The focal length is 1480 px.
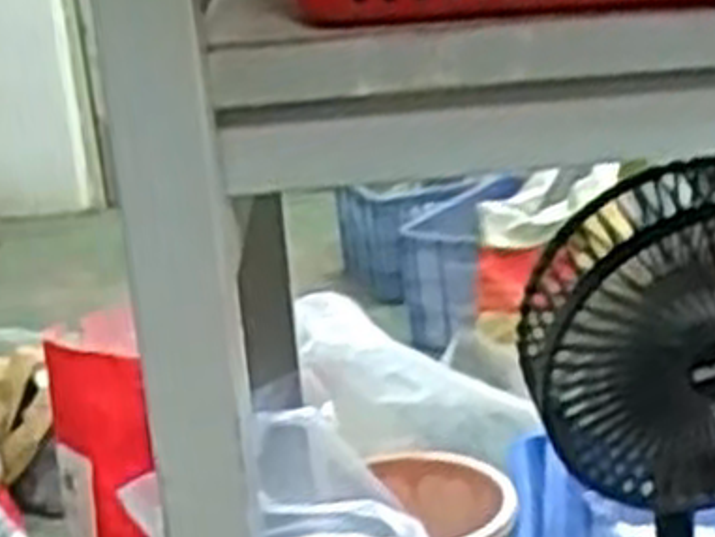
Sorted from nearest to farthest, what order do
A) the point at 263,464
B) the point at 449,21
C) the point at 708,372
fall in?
the point at 449,21, the point at 708,372, the point at 263,464

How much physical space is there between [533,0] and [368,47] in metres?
0.057

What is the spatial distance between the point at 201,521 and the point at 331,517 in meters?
0.284

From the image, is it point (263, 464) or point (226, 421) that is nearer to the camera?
point (226, 421)

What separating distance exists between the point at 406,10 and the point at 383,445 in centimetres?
64.4

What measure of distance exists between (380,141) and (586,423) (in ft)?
0.759

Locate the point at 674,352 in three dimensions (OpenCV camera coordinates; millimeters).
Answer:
(141, 37, 656)

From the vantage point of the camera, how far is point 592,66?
18.74 inches

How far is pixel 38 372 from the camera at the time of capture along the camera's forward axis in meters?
2.411

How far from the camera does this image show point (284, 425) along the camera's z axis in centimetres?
78.7

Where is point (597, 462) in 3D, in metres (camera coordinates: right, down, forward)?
(0.110, 0.089, 0.676)

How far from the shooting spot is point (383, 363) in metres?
1.049

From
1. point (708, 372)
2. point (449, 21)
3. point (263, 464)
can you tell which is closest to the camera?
point (449, 21)

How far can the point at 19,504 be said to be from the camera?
99.27 inches

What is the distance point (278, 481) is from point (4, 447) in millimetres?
1767

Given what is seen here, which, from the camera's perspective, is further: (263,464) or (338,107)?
(263,464)

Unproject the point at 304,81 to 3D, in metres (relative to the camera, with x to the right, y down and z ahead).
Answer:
(-0.017, -0.060, 0.477)

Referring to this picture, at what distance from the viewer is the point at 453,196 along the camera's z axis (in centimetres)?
295.9

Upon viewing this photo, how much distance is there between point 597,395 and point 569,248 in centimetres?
7.0

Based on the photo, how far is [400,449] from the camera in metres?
1.069

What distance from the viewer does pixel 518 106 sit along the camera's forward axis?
0.483 meters

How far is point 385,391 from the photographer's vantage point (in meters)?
1.046
